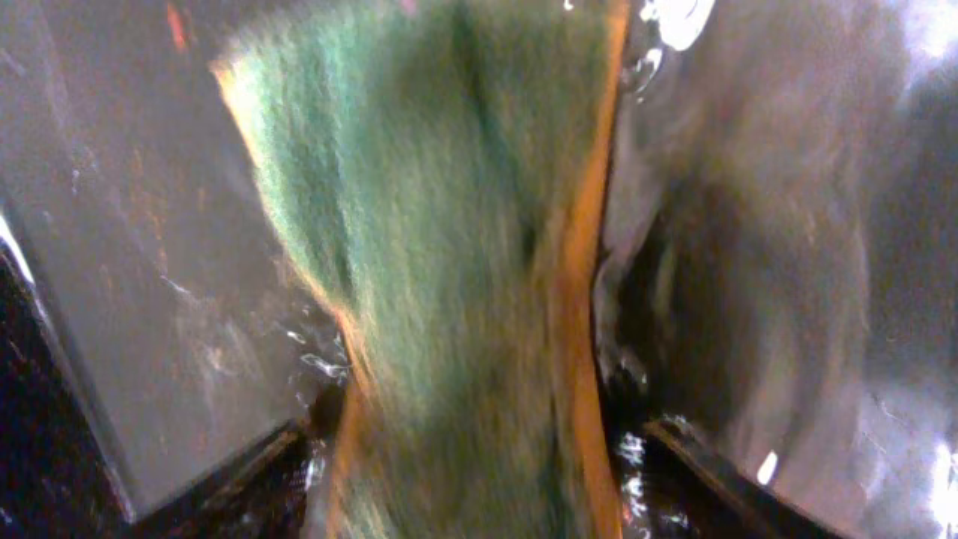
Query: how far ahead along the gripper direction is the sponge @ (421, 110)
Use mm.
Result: 13
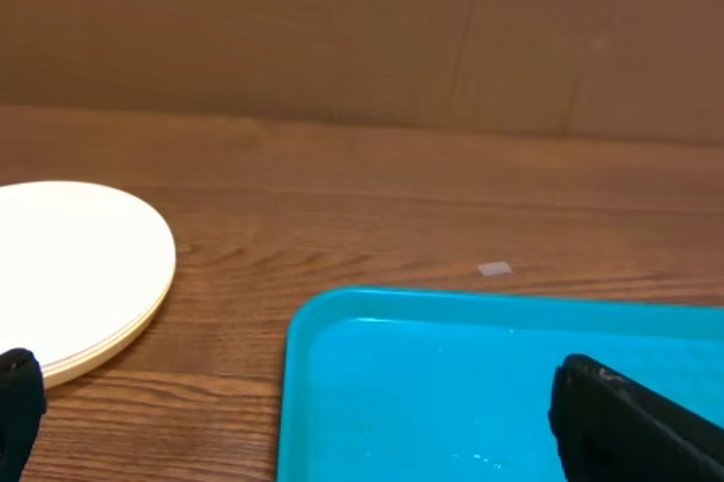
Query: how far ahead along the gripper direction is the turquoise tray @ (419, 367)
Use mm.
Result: 160
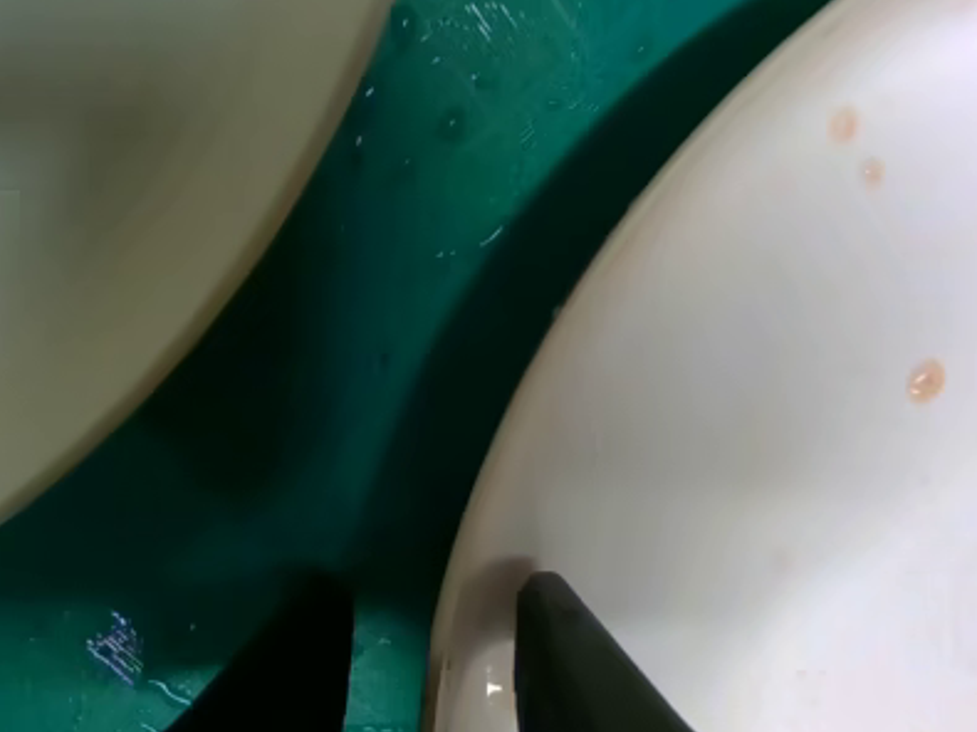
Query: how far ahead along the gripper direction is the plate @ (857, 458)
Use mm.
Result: 20
